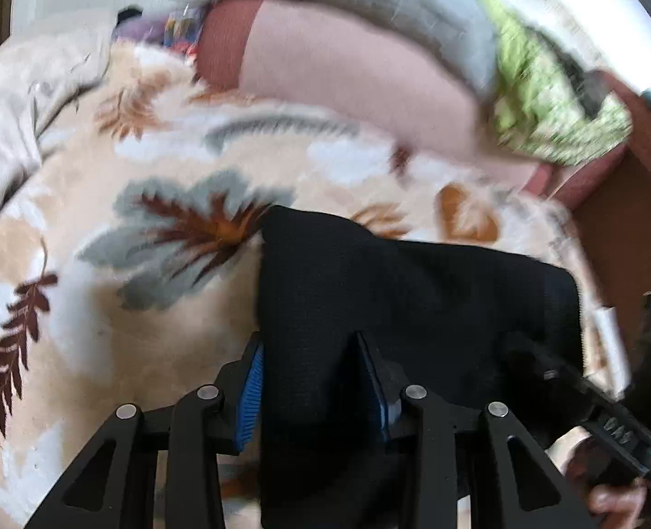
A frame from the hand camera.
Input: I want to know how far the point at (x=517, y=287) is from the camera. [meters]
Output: Roughly 0.135 meters from the viewpoint.
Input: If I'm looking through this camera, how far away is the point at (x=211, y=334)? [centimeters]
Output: Somewhere near 15.6 centimeters.
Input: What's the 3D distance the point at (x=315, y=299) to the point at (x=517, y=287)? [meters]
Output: ~0.117 meters
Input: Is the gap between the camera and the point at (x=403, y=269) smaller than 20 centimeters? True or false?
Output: True
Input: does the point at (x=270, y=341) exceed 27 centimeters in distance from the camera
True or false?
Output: False
